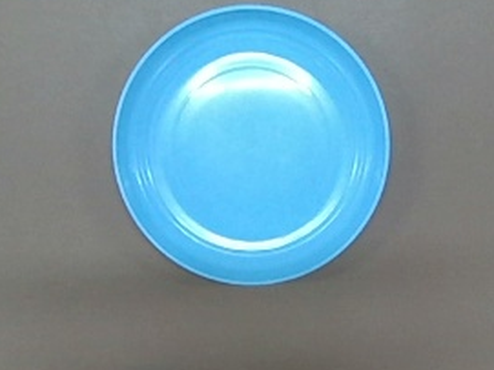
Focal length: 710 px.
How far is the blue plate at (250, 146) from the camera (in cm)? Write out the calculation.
Physical size ≈ 19.6 cm
Opposite edges: (251, 6), (251, 283)
Size in the image = 283 - 6 = 277 px
Distance from the camera = focal length * physical size / size in the image = 710 * 19.6 / 277 = 50.2 cm
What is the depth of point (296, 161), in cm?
52.4
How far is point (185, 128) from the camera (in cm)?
51.7
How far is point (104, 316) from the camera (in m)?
0.55
